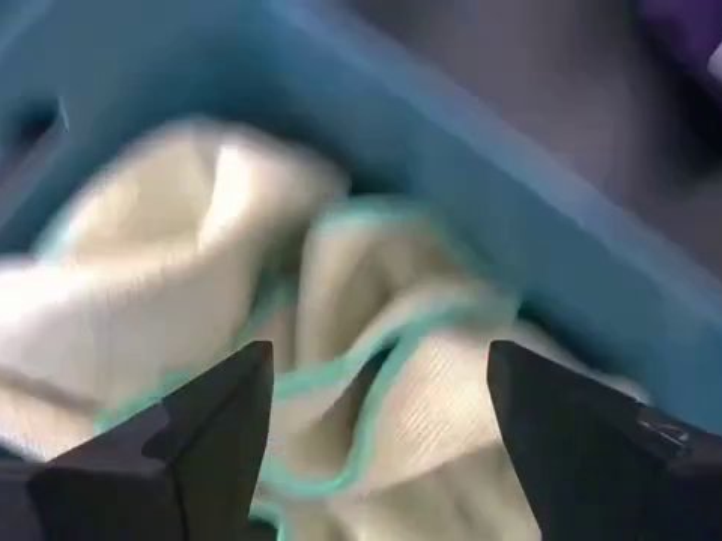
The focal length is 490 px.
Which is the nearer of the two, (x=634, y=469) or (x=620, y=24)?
(x=634, y=469)

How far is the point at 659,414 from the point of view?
71mm

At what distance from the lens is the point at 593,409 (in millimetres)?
73

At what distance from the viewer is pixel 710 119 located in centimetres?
26.5

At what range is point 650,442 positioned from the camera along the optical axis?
64 mm

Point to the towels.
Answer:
[370, 414]

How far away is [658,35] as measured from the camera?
26.2 cm

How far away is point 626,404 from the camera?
7.6 cm

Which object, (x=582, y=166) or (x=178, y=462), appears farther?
(x=582, y=166)

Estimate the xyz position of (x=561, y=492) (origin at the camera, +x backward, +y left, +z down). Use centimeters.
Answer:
(-7.9, -3.2, 3.5)

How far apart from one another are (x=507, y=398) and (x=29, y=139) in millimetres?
152

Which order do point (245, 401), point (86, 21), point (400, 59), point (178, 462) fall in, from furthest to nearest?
1. point (400, 59)
2. point (86, 21)
3. point (245, 401)
4. point (178, 462)

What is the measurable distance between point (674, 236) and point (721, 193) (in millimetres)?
34

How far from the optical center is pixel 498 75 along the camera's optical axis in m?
0.26

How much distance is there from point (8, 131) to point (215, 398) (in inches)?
4.67

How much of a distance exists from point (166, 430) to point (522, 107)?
0.25 metres

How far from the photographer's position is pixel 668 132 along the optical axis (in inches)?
10.41

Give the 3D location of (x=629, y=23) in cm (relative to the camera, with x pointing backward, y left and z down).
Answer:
(-26.7, -14.4, -13.3)
